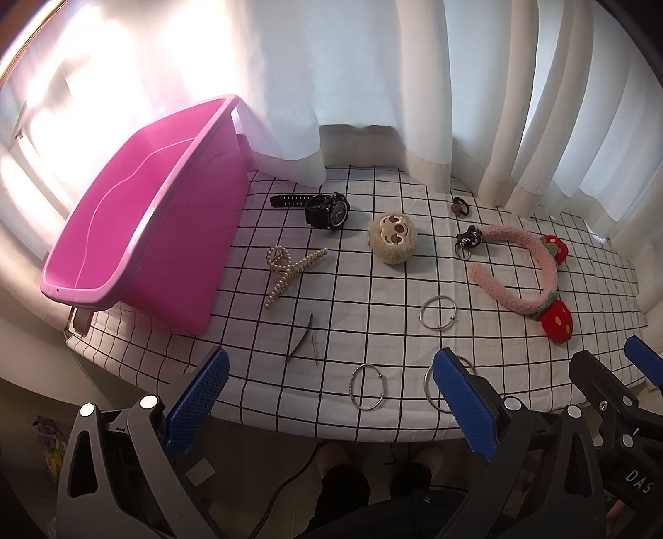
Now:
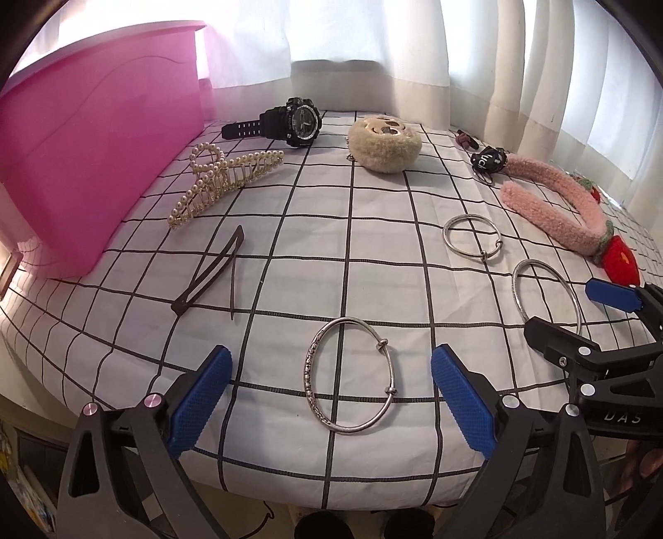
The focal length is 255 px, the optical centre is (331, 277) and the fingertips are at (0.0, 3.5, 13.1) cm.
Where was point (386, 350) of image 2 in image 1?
[382, 378]
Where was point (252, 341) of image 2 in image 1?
[327, 374]
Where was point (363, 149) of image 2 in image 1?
[378, 253]
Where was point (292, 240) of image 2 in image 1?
[339, 319]
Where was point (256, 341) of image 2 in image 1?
[328, 374]
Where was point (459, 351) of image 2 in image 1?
[414, 379]
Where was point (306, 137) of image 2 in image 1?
[339, 223]
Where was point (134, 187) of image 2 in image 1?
[218, 261]
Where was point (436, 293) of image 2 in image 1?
[408, 351]
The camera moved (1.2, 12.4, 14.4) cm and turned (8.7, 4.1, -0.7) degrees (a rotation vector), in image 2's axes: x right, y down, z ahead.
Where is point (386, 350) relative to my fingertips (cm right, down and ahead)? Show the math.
Same point in image 1: (382, 378)
Lens distortion: too large to triangulate
Depth ≈ 11.3 cm
Right of the camera ≈ 2.6 cm
Down from the camera ≈ 3.4 cm
Offset = (right, down, depth) - fingertips = (2.6, 3.4, 11.3) - (0.0, 3.5, 13.1) = (2.6, -0.1, -1.8) cm
Is that point where the fingertips would close? maybe
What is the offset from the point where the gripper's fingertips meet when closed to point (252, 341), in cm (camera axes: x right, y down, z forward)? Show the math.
Same point in image 1: (327, 374)
Lens distortion: too large to triangulate
Depth ≈ 12.0 cm
Right of the camera ≈ -3.9 cm
Down from the camera ≈ 3.2 cm
Offset = (right, down, depth) - fingertips = (-3.9, 3.2, 12.0) - (0.0, 3.5, 13.1) = (-3.9, -0.3, -1.1) cm
Is that point where the fingertips would close? maybe
